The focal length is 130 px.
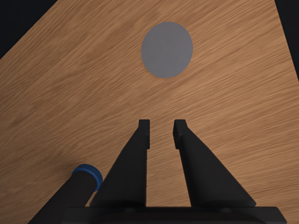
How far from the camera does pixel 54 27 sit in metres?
0.277

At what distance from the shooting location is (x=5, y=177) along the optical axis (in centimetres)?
46.9

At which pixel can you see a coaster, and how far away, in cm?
(166,49), 25.0 cm

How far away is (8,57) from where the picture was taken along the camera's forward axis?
31.7 centimetres

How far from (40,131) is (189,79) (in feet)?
1.390

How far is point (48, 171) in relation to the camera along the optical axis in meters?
0.420

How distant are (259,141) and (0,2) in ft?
5.320

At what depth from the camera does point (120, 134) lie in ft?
1.086

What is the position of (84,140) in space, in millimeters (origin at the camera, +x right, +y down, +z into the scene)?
(-177, 78, 357)

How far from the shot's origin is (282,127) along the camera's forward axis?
0.261 m

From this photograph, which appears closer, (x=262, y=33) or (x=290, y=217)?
(x=262, y=33)

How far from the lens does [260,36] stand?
0.223 m

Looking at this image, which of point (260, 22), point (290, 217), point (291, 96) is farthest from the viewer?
point (290, 217)

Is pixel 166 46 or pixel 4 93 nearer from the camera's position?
pixel 166 46

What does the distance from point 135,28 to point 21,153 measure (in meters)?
0.502

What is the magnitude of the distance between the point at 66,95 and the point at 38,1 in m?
1.011

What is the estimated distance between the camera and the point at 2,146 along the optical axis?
1.378 ft

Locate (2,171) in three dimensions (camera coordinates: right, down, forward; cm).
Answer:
(-51.8, 21.2, 46.2)
